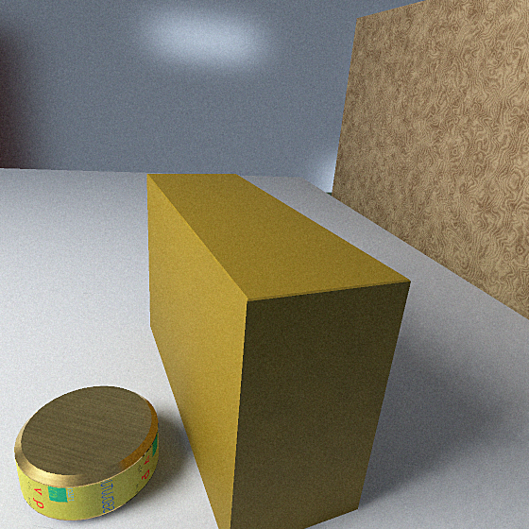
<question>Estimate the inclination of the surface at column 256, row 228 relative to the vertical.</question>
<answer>Approximately 90 deg</answer>
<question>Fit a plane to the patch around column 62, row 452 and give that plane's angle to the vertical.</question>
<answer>Approximately 90 deg</answer>
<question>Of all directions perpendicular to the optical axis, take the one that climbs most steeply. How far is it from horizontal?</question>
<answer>Approximately 68 deg</answer>
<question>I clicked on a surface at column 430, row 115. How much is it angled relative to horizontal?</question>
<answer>Approximately 90 deg</answer>
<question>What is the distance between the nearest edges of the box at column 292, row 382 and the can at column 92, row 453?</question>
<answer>Approximately 2.2 centimeters</answer>
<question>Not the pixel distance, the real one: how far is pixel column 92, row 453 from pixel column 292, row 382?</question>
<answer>Approximately 13.6 centimeters</answer>
